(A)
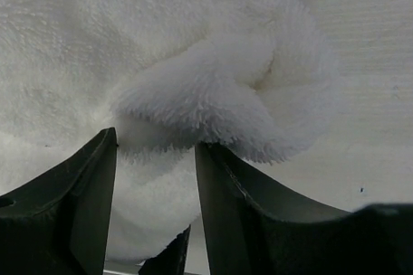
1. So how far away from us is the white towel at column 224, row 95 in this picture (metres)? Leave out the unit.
0.126
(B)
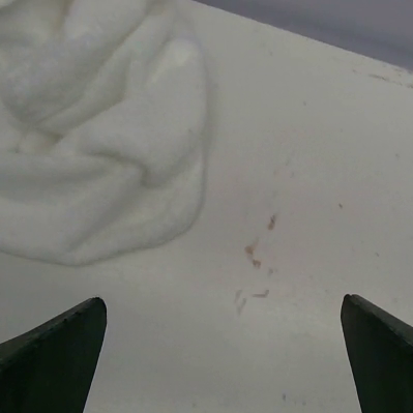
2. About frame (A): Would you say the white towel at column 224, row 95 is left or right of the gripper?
right
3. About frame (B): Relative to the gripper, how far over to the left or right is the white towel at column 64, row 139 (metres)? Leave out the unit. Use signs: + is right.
-0.138
